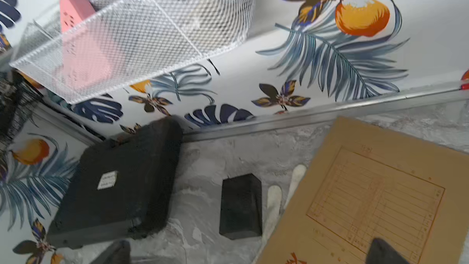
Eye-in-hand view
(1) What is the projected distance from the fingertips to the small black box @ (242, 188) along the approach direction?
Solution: Around 32.9 centimetres forward.
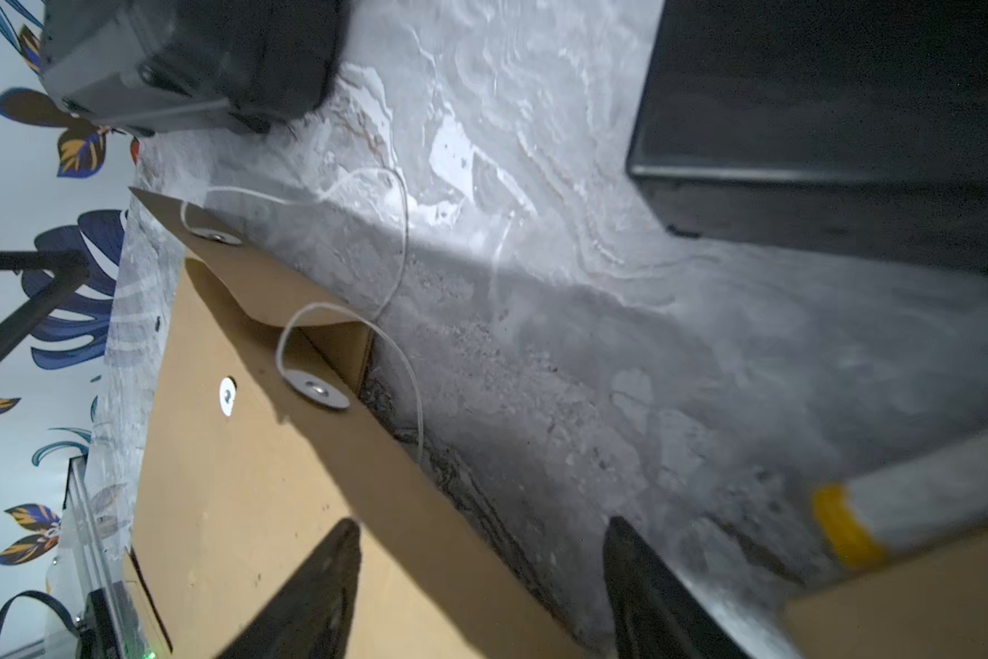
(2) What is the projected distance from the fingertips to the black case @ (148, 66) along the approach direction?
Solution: Around 14.5 centimetres forward.
